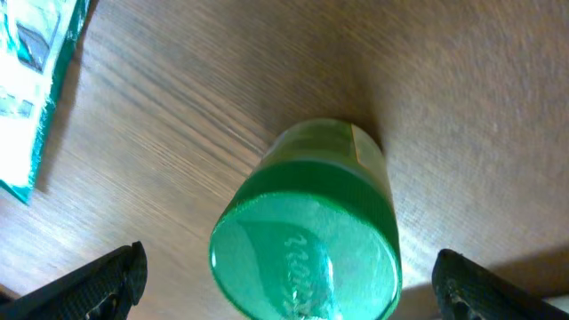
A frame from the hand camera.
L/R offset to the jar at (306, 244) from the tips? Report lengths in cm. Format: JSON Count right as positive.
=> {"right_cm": 0.8}
